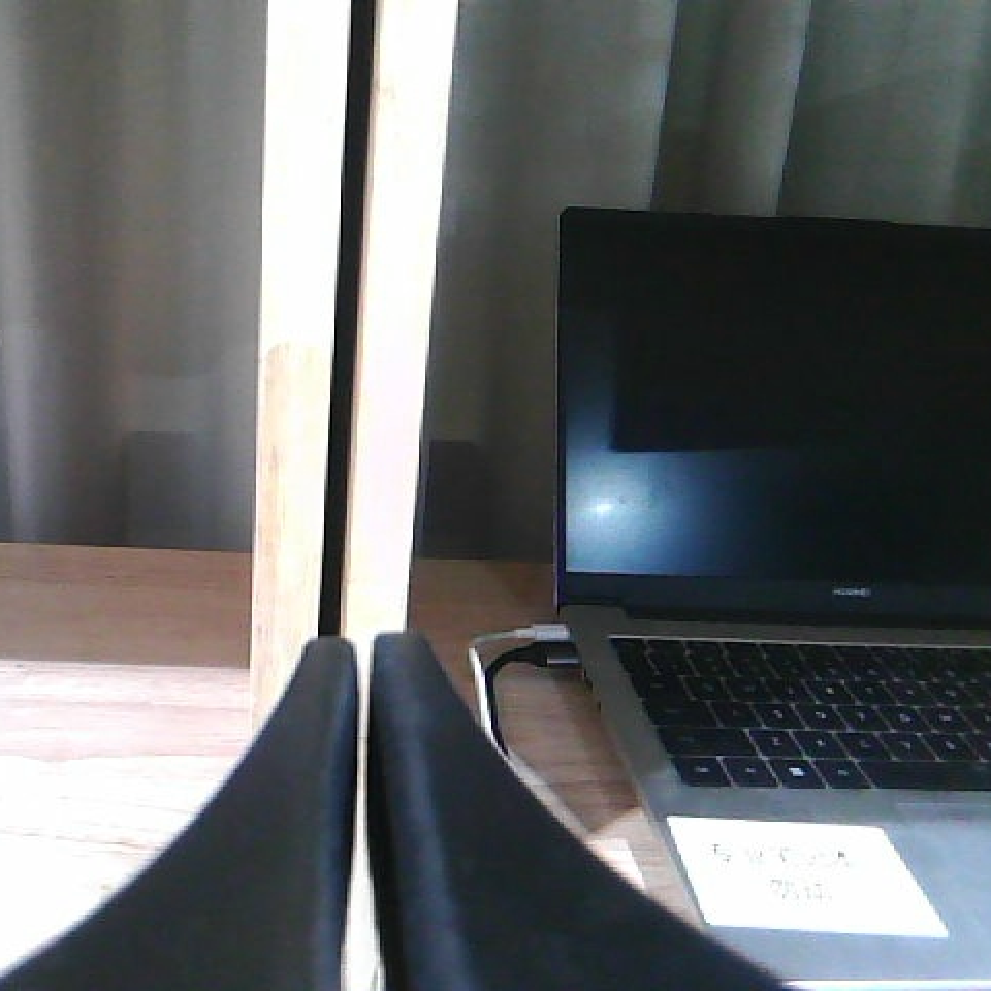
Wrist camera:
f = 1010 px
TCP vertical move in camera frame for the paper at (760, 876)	down
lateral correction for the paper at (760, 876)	14.2 centimetres to the right
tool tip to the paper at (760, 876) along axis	16.9 centimetres
